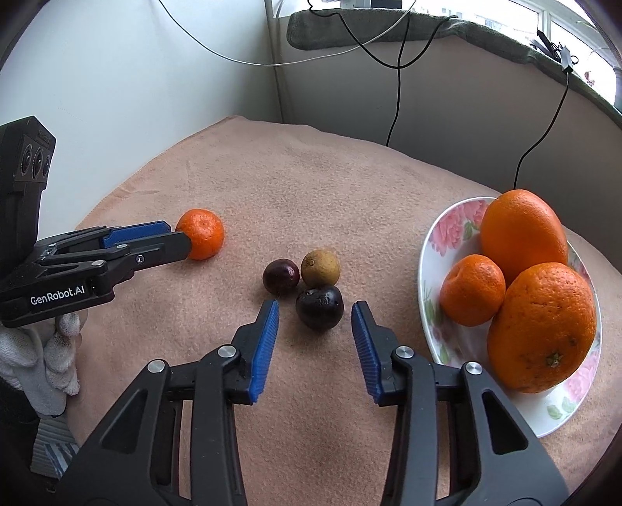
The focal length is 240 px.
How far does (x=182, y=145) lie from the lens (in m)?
0.324

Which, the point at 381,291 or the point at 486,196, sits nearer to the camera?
the point at 381,291

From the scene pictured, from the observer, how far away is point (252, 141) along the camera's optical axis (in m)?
0.302

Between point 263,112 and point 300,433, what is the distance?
533mm

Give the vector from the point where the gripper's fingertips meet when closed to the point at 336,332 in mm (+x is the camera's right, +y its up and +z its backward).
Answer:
(13, -15, -8)

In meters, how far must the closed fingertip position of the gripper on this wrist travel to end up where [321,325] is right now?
0.009

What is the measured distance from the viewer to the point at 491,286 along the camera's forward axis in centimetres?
8.9

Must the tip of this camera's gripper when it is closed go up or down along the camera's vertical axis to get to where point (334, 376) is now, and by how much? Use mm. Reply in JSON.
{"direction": "down", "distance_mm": 36}

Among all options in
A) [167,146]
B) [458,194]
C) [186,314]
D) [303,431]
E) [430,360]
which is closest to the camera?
[303,431]

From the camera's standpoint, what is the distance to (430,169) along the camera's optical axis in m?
0.236

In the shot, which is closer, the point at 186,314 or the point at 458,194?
the point at 186,314

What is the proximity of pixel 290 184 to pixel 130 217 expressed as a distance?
0.660ft

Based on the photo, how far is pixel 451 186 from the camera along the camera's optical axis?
0.214m

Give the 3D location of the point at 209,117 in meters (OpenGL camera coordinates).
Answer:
(-0.182, 0.227, -0.352)

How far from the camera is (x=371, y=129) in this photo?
0.392m

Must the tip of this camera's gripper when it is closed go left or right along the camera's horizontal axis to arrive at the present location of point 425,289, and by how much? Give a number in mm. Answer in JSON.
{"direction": "right", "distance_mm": 59}

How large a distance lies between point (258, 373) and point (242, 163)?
0.814ft

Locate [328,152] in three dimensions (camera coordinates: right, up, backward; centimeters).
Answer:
(1.8, 10.8, -26.1)

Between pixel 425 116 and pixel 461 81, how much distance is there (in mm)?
91

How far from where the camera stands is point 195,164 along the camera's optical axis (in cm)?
28.2

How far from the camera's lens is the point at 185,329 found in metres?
0.140

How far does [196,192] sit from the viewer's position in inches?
9.50

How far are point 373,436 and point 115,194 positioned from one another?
1.305 feet

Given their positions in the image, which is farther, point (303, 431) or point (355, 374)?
point (355, 374)

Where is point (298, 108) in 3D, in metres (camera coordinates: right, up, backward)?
(-0.030, 0.296, -0.458)

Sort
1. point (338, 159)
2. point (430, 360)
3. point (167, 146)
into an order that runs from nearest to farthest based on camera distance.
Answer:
point (430, 360), point (338, 159), point (167, 146)

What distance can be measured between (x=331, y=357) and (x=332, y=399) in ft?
0.084
